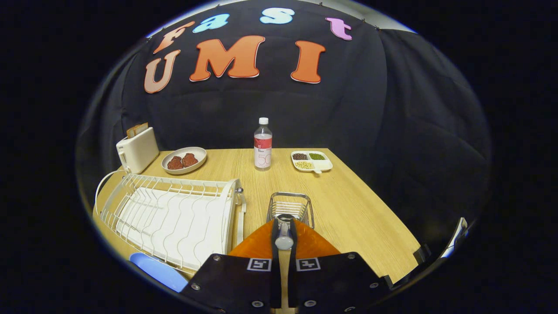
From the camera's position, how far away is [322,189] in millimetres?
398

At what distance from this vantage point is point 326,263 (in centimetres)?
6.1

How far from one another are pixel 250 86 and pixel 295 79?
0.213 m

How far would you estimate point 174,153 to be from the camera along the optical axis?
47.8 centimetres

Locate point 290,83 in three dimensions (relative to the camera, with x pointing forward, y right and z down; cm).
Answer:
(57.0, 4.0, -42.6)

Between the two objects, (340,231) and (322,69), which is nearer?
(340,231)

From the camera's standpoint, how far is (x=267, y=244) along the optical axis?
0.094 meters

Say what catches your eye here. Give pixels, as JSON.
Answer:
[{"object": "spoon", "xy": [284, 235]}]

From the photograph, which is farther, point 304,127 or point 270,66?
point 304,127

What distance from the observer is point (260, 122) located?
40.2 cm

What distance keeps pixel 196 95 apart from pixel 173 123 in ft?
0.717

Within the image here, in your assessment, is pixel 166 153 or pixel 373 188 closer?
pixel 166 153

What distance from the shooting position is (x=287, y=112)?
649mm

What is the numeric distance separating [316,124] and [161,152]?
2.698 ft

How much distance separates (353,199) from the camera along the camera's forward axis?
35.7cm

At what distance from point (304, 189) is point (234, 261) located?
1.146ft

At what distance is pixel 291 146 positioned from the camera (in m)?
0.752

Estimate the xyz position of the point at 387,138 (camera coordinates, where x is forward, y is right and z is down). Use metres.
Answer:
(0.638, 0.595, -0.160)
